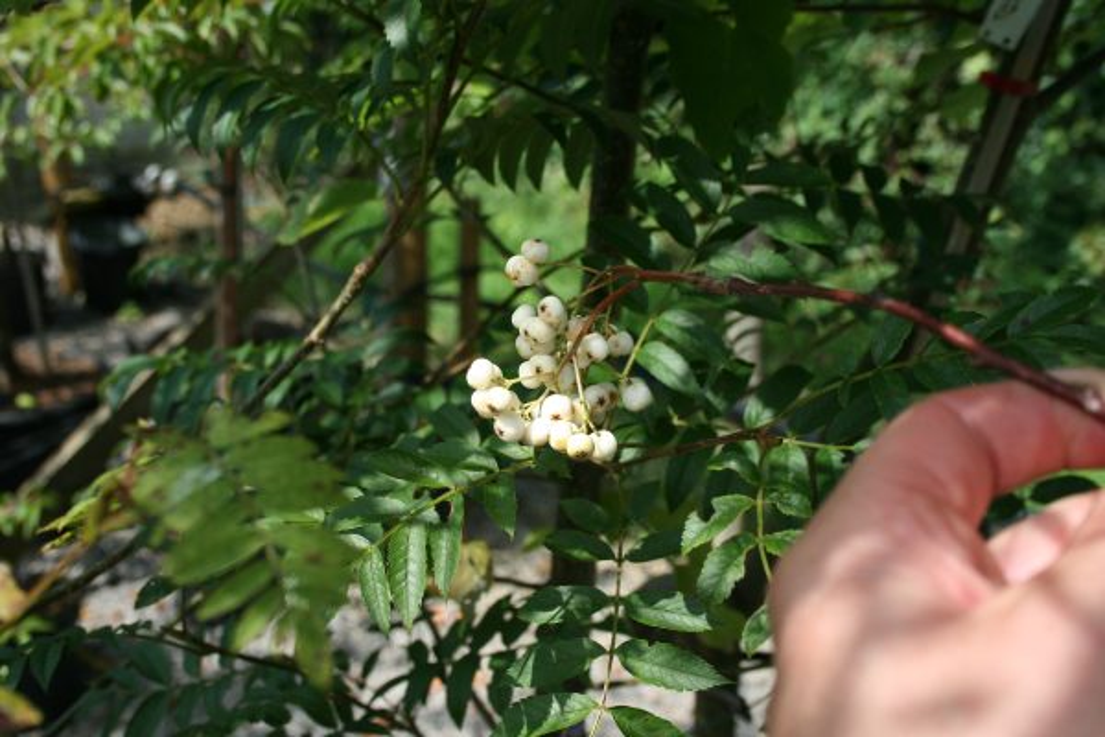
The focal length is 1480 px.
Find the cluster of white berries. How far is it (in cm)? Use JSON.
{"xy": [555, 374], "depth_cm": 58.5}
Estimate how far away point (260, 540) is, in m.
0.452
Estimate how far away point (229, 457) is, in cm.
46.3
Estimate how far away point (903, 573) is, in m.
0.429
